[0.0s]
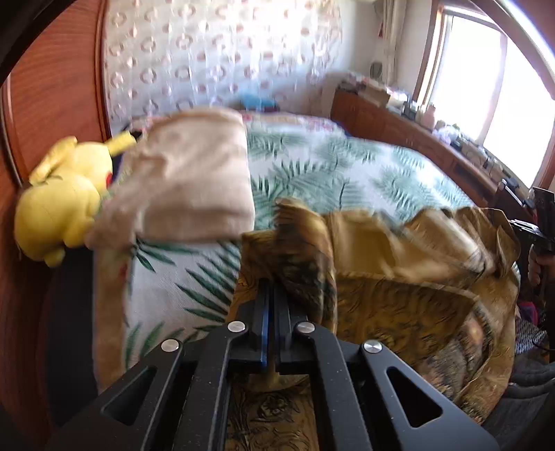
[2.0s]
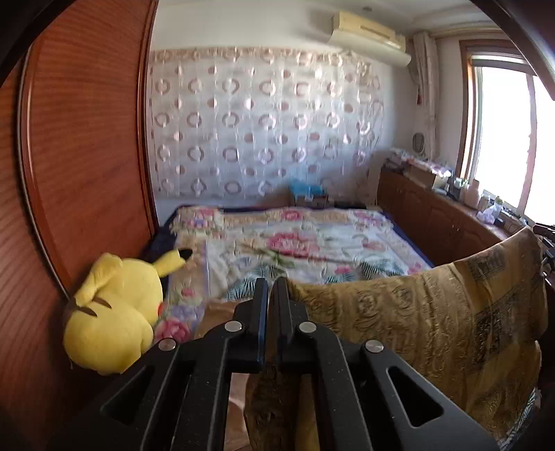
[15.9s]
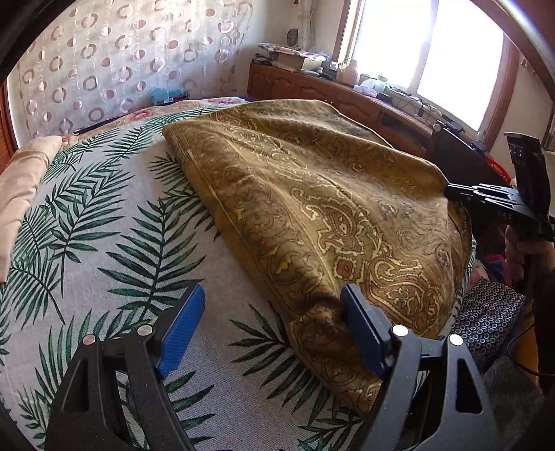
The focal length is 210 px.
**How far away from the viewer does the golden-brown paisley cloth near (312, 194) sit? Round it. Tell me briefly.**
I'd estimate 7 in.

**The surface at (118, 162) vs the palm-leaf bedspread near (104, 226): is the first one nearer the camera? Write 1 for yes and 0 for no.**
0

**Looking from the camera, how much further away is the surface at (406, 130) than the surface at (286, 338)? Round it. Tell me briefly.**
It's 33 in deeper.

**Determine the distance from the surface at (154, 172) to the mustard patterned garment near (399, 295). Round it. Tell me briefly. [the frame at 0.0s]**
About 9 in.

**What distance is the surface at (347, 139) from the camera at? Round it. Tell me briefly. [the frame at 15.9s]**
It's 10 in away.

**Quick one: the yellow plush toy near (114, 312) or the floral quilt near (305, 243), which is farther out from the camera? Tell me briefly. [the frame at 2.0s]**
My answer is the floral quilt.

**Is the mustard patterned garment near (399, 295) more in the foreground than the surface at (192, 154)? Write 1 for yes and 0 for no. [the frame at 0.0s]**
1

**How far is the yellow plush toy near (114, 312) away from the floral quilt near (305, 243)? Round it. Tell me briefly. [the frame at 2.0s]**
Straight line: 34 in.

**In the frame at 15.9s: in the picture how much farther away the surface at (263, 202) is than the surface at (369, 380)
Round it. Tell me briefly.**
The gap is 3 in.

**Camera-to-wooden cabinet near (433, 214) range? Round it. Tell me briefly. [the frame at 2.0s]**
Somewhere near 53 in.

